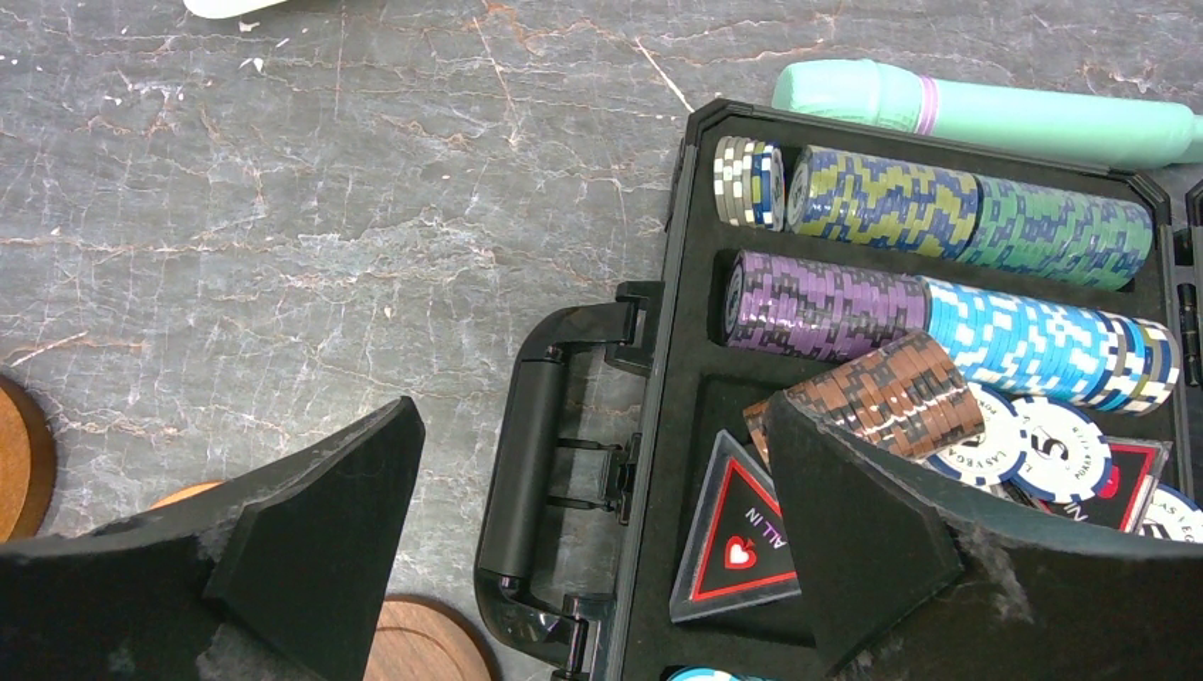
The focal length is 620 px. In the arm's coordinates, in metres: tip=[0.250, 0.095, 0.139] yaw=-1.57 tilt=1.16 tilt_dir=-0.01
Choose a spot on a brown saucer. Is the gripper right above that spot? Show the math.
Brown saucer: at (27, 443)
Spot straight below the gripper: (586, 458)
Error right in the picture ≈ -0.239 m
Error up in the picture ≈ 0.003 m
Picture right, in the arm's axes = (cos(yaw), sin(yaw)) = (cos(-1.57), sin(-1.57)) = (0.001, -1.000)
Picture up, in the arm's axes = (-sin(yaw), cos(yaw)) = (1.000, 0.001)
Move = error right × picture right + error up × picture up = -0.239 × (0.001, -1.000) + 0.003 × (1.000, 0.001) = (0.003, 0.239) m
Target = tip + move = (0.250, 0.095) + (0.003, 0.239) = (0.253, 0.334) m
Distance to move = √(0.003² + 0.239²) = 0.239 m
Lined up (within 0.02 m)? 0.239 ≥ 0.02, so no
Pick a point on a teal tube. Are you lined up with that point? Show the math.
Teal tube: at (1108, 131)
Spot straight below the gripper: (586, 458)
Error right in the picture ≈ 0.250 m
Error up in the picture ≈ 0.155 m
Picture right, in the arm's axes = (cos(yaw), sin(yaw)) = (cos(-1.57), sin(-1.57)) = (0.001, -1.000)
Picture up, in the arm's axes = (-sin(yaw), cos(yaw)) = (1.000, 0.001)
Move = error right × picture right + error up × picture up = 0.250 × (0.001, -1.000) + 0.155 × (1.000, 0.001) = (0.155, -0.250) m
Target = tip + move = (0.250, 0.095) + (0.155, -0.250) = (0.405, -0.155) m
Distance to move = √(0.155² + (-0.250)²) = 0.294 m
Lined up (within 0.02 m)? 0.294 ≥ 0.02, so no
